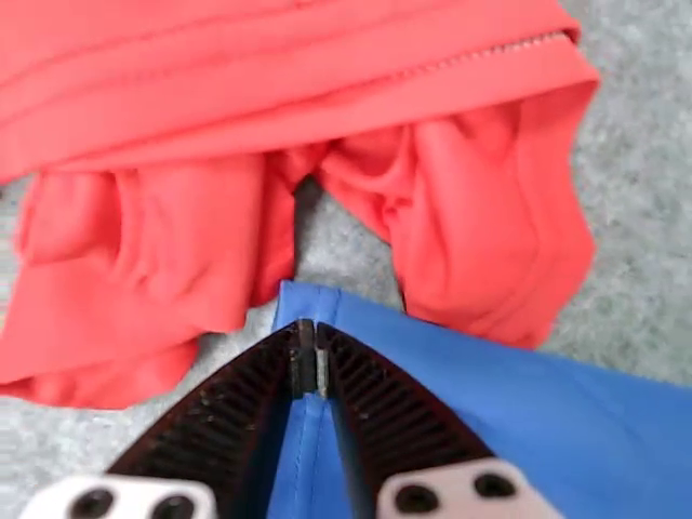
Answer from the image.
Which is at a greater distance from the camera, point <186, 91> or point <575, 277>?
Point <575, 277>
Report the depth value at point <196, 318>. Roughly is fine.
0.12m
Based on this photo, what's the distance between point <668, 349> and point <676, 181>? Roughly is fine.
0.05m
